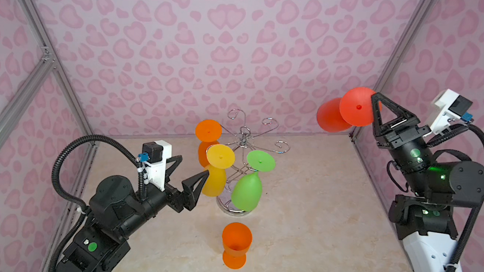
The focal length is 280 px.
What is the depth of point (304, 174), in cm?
110.3
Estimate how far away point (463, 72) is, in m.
0.745
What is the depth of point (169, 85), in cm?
107.3
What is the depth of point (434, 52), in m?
0.838
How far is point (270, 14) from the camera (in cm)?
88.2
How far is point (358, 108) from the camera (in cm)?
53.7
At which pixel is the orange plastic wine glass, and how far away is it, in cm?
(237, 237), 76.8 cm
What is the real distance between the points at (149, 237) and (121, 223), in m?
0.470
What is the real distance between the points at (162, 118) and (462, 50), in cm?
100.2
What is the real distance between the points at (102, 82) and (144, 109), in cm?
18.9
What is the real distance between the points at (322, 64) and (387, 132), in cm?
59.0
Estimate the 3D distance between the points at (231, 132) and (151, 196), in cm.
35.3
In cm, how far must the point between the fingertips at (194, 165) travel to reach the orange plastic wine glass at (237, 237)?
28.0
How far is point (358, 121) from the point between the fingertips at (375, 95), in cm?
5.7
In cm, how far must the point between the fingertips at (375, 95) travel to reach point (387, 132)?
7.7
